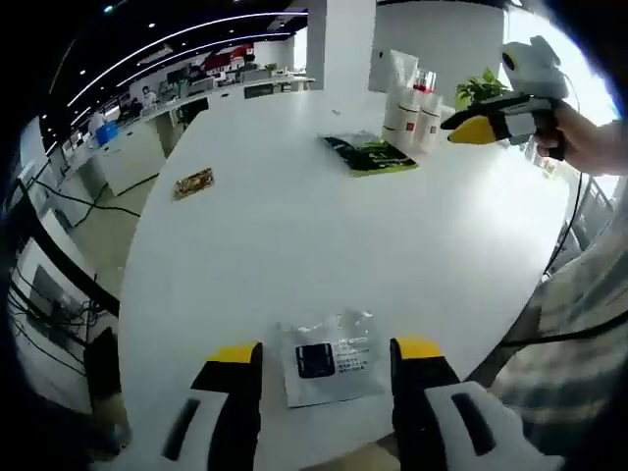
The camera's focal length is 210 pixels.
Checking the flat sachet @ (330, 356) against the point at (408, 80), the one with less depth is the flat sachet @ (330, 356).
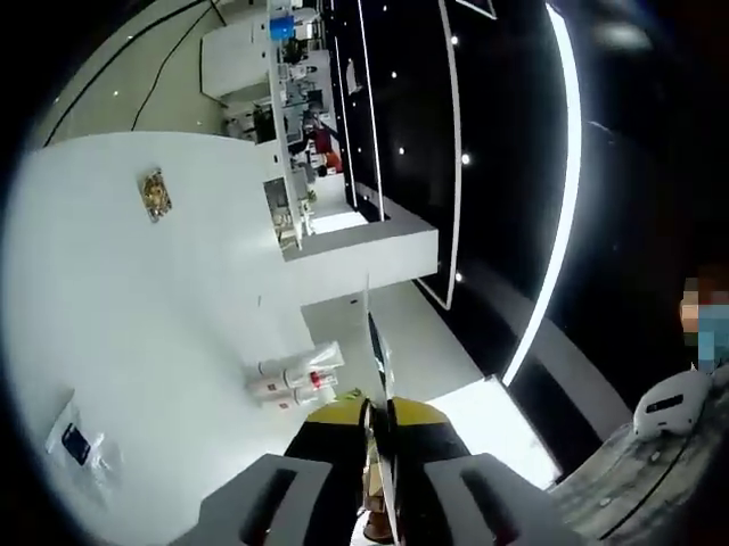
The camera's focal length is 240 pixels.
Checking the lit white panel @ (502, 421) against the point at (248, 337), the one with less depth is the point at (248, 337).
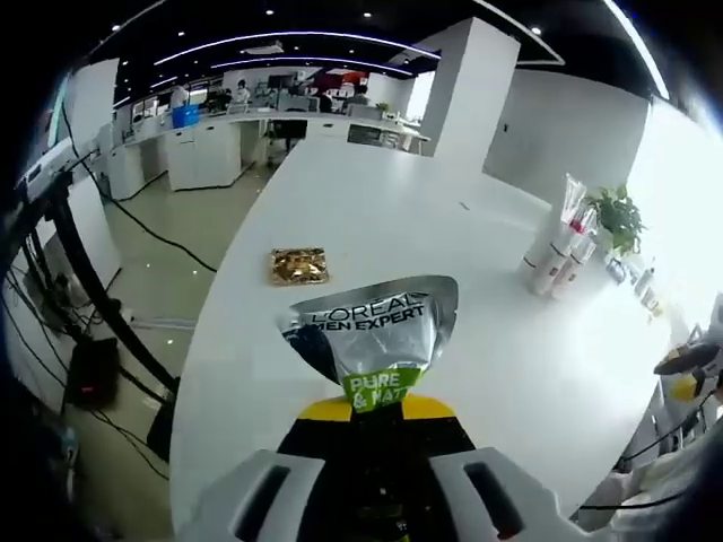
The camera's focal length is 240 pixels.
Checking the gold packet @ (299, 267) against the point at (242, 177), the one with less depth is the gold packet @ (299, 267).
